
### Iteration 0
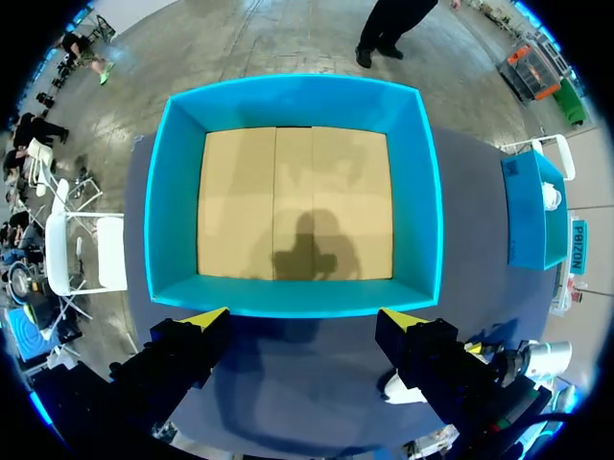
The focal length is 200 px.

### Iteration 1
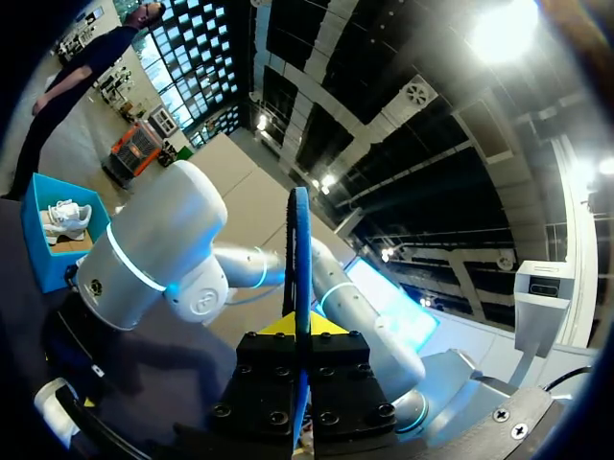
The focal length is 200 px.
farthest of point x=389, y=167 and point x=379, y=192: point x=379, y=192
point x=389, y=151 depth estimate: 5.29m

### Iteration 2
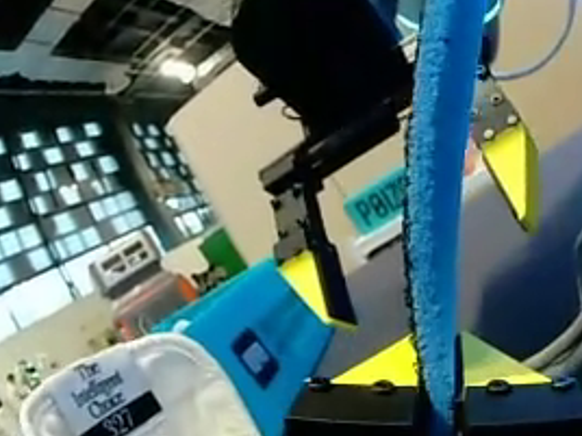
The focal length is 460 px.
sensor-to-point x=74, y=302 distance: 6.24m
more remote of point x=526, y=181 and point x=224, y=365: point x=224, y=365
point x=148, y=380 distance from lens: 0.15m

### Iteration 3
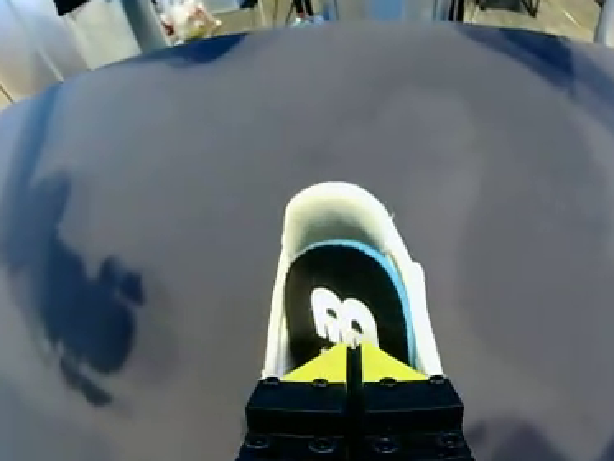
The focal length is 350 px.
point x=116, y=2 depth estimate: 0.82m

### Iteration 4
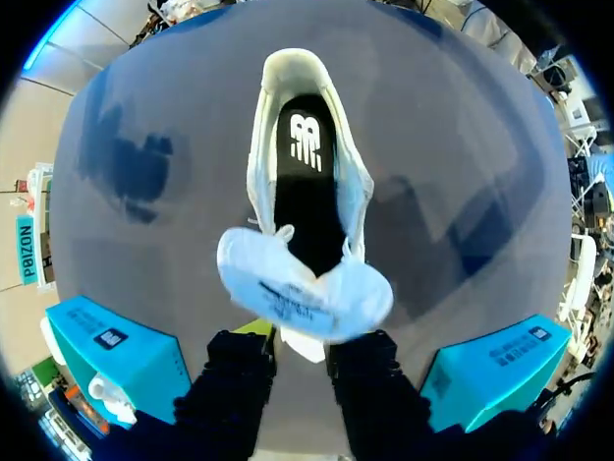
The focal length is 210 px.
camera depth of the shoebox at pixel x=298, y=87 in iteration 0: 0.23m
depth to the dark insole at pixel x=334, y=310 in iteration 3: 0.15m
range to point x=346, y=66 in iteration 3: 0.35m
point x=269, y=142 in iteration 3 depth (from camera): 0.32m
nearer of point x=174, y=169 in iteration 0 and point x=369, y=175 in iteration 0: point x=174, y=169 in iteration 0
